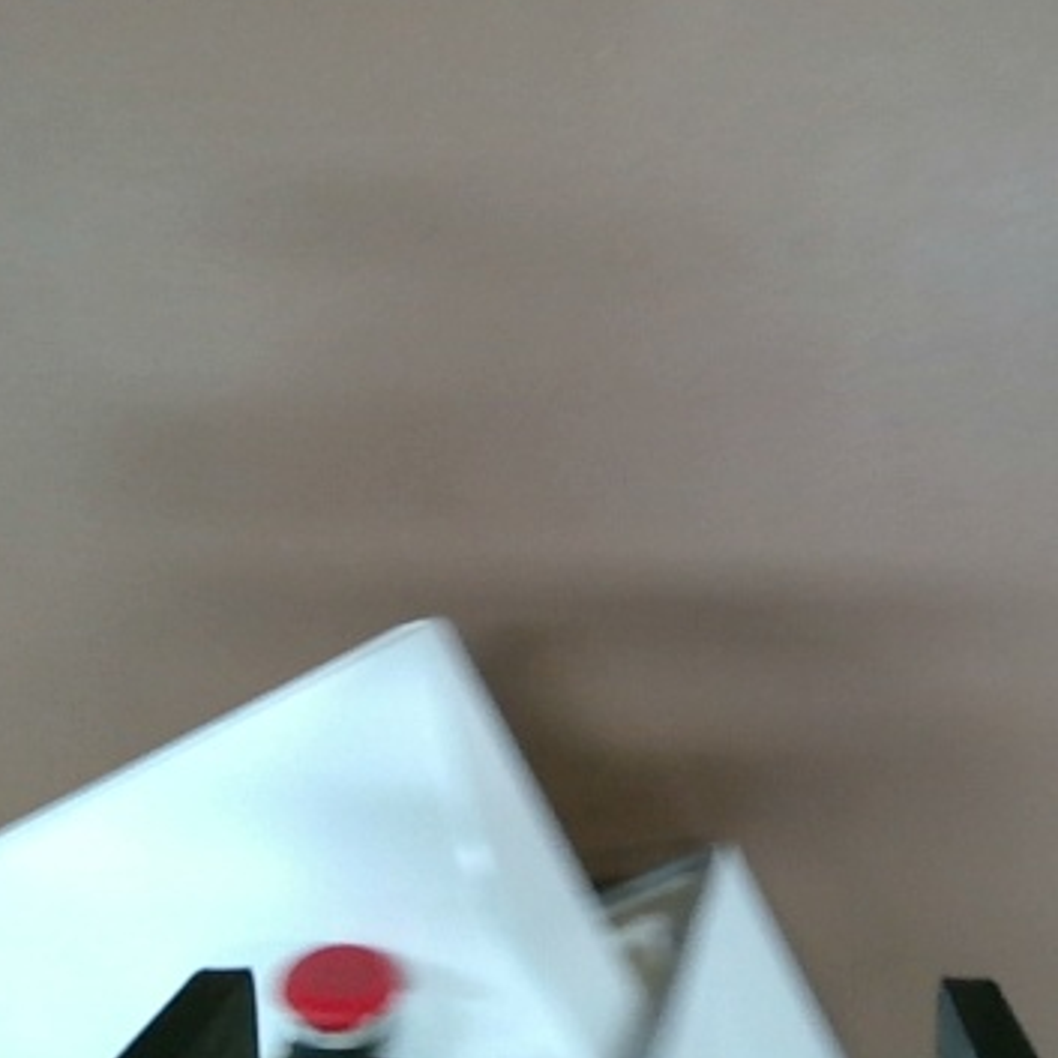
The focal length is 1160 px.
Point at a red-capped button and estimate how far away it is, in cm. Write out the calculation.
Location: (340, 987)
Edges: (283, 989), (400, 989)
Apparent span = 400 - 283 = 117 px
Actual span ≈ 3.7 cm
Distance = focal length · actual span / apparent span = 1160 · 3.7 / 117 = 36.7 cm
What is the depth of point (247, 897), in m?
0.393
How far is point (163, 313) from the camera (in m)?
0.513
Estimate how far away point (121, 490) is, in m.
0.529
